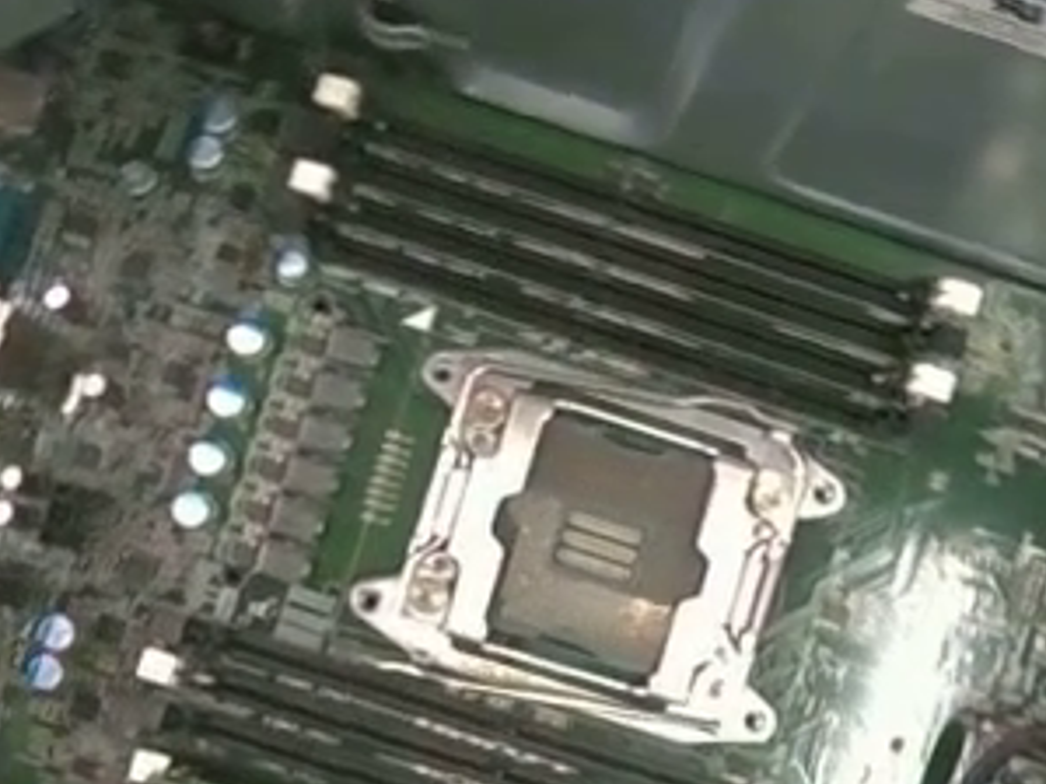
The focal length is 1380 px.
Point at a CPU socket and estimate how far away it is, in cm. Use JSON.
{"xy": [596, 561], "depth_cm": 32.5}
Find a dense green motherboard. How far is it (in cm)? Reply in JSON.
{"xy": [169, 729], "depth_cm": 31.4}
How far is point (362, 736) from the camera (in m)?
0.323
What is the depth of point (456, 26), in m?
0.298
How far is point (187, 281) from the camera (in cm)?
32.5
